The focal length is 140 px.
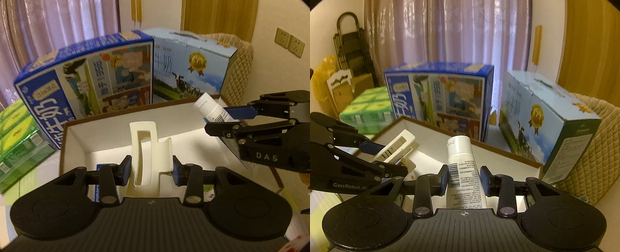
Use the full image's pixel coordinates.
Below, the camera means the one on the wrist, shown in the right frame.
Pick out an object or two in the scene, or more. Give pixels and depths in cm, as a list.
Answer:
- white tube (463, 170): 13.1 cm

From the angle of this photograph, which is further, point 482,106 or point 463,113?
point 463,113

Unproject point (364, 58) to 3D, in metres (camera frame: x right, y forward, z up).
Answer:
(-1.305, 1.363, 0.978)

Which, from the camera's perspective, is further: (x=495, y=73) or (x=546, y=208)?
(x=495, y=73)

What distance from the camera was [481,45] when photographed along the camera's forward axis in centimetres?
103.2

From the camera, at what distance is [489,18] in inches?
33.78

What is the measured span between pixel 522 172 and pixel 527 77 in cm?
24.6

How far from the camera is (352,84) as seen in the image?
2.791 ft

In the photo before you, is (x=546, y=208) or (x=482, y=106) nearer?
(x=546, y=208)

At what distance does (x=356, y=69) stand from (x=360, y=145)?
181.3 centimetres

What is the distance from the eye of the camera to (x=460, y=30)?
1024mm

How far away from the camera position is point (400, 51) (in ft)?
4.105

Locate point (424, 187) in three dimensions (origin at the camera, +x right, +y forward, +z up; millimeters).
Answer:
(-24, 79, -31)

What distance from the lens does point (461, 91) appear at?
29.2cm

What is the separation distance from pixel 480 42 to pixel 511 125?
0.962 meters

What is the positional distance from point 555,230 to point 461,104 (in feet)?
0.968

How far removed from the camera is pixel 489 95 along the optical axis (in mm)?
297

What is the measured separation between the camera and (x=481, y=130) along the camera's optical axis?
338mm
